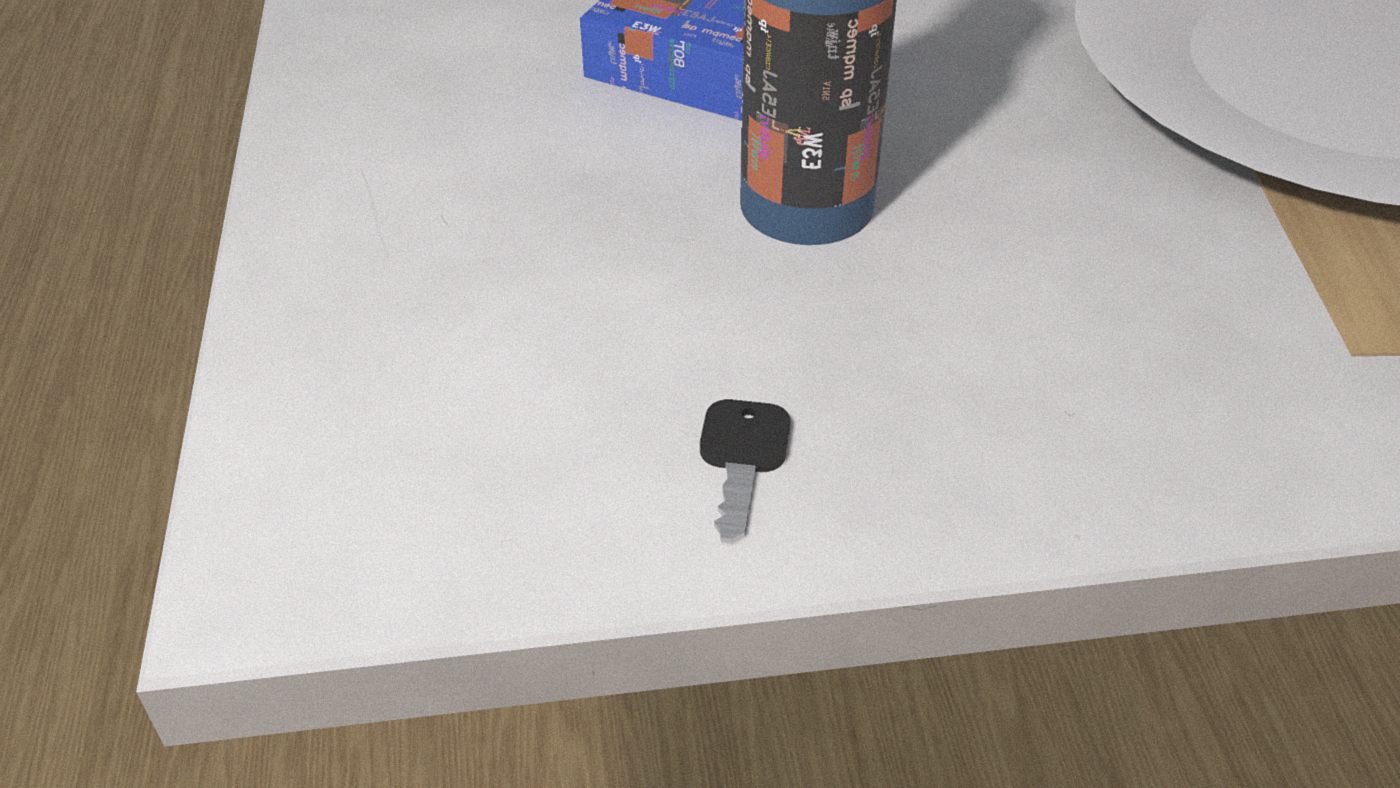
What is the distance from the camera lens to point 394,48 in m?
0.539

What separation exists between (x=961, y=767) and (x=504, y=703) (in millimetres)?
979

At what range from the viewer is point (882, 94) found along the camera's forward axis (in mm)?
423

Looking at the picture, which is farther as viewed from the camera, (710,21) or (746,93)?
(710,21)

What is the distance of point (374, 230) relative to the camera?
45.6 centimetres

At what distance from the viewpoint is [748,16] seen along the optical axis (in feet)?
1.340

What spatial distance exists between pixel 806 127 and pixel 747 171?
3.4cm

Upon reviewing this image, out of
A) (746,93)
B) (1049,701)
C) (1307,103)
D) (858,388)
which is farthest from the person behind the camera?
(1049,701)

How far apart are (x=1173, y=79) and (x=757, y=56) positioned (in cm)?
17.9

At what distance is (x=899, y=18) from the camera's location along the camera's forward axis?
1.818 feet

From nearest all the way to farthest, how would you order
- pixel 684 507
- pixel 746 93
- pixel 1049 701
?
pixel 684 507
pixel 746 93
pixel 1049 701

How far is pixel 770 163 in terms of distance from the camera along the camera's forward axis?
43.3 cm

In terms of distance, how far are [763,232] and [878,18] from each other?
0.276 ft

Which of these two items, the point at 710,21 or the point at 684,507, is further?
the point at 710,21

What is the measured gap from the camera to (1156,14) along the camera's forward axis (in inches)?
21.03

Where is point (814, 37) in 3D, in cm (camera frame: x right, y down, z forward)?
(3.3, -10.3, 39.6)

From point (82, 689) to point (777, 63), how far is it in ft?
3.809

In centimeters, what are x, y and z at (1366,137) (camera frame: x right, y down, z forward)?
(23.5, -9.1, 48.3)

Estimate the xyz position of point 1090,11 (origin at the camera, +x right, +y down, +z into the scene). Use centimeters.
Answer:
(15.0, -14.7, 52.4)

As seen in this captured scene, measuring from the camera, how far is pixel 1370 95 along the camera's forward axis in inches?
19.79

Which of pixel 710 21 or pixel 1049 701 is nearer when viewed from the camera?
pixel 710 21

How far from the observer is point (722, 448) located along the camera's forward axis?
38.0 centimetres

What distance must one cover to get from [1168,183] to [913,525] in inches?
7.32
